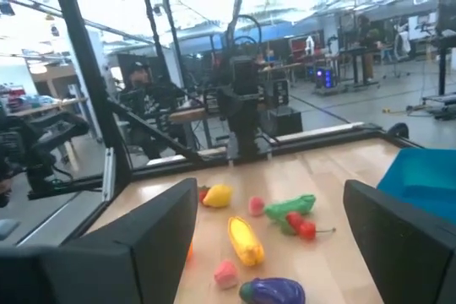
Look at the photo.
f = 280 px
After a vertical flip (top swapped with bottom), which half of the image would the green pea pod at (300,205) be in, left or right?
right
If this scene were split into depth-ordered layers for compositing, would the layer for the purple eggplant at (274,290) sit below the layer for the green pea pod at (300,205)?
no
Which side, left or right, should the arm veer to avoid clipping the green pea pod at (300,205)?
left
If the image is covered over from the bottom upward, is the purple eggplant at (274,290) hidden before the green pea pod at (300,205)?
yes
With a dark bar growing down from the image's top, would the purple eggplant at (274,290) stay uncovered longer than the green pea pod at (300,205)?
yes
